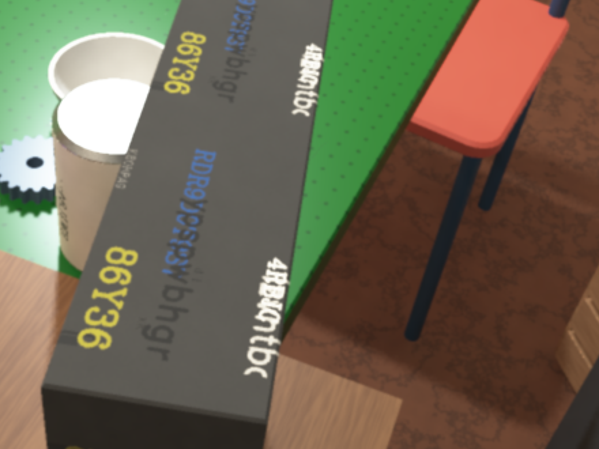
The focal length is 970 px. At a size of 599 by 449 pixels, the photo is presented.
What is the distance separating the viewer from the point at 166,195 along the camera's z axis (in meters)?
0.26

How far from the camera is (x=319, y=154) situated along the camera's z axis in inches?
28.80

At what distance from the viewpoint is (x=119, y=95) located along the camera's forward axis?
0.58m

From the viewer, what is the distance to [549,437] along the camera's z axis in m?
1.58

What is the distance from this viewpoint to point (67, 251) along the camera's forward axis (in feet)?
2.03

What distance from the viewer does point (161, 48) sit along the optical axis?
734 millimetres

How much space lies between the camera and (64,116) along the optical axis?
22.10 inches

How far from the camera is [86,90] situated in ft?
1.90

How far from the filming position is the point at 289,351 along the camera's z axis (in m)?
1.63
